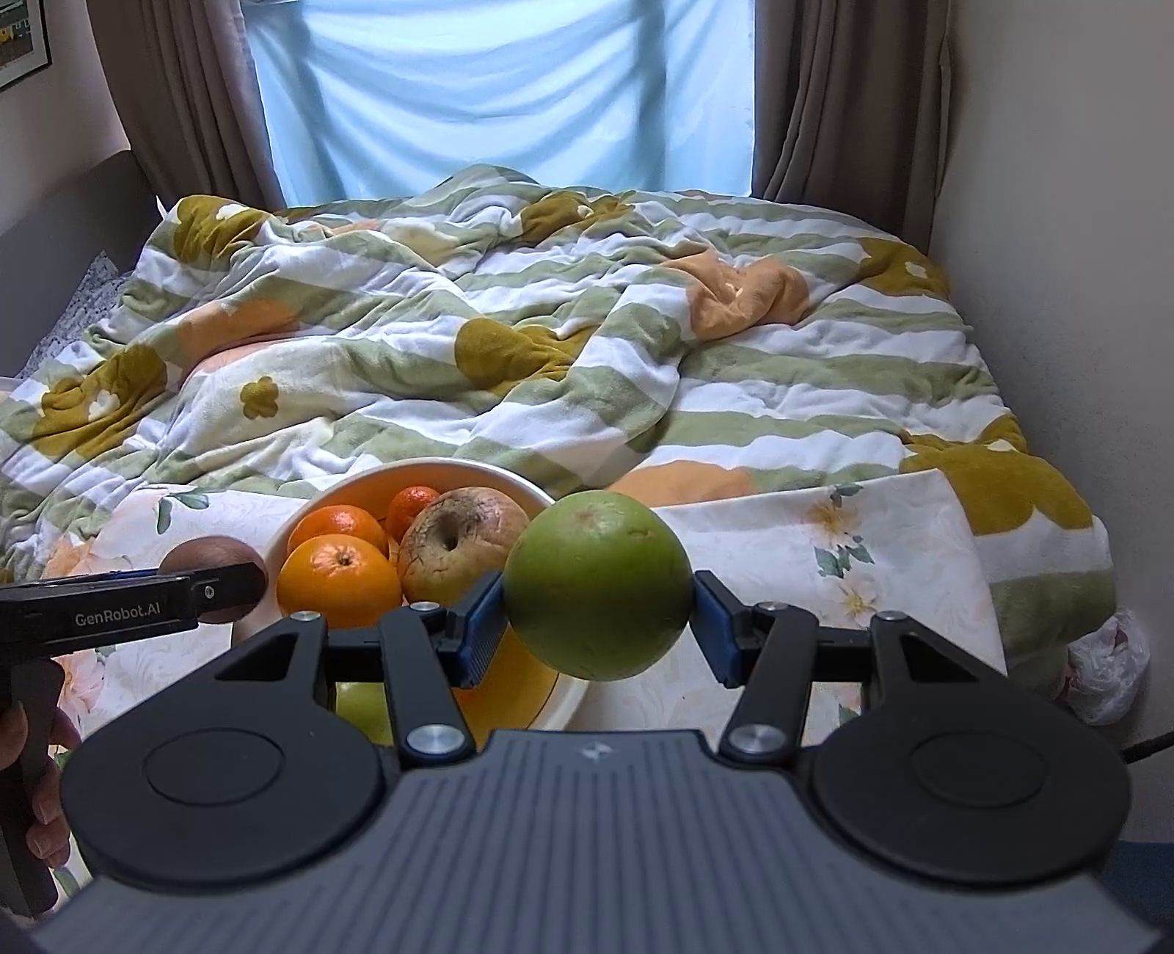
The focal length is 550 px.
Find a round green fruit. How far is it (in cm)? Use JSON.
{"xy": [596, 577], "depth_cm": 11.6}
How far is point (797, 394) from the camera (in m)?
0.651
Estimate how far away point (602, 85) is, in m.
1.110
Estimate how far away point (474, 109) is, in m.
1.161
